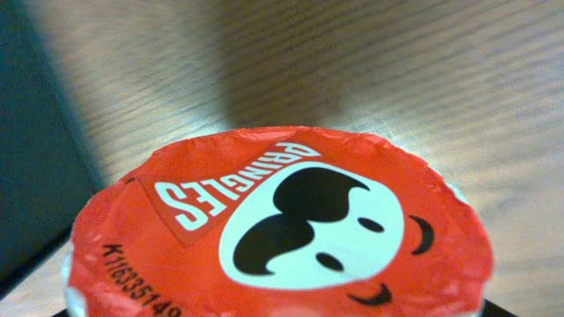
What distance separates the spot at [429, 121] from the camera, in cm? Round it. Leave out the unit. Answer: 13
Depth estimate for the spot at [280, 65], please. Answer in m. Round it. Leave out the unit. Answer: 0.13
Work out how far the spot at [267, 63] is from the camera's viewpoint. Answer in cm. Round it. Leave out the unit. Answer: 13
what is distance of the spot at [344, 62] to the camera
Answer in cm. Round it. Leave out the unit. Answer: 13
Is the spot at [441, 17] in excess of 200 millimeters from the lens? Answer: No.
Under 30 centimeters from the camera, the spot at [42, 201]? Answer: Yes.
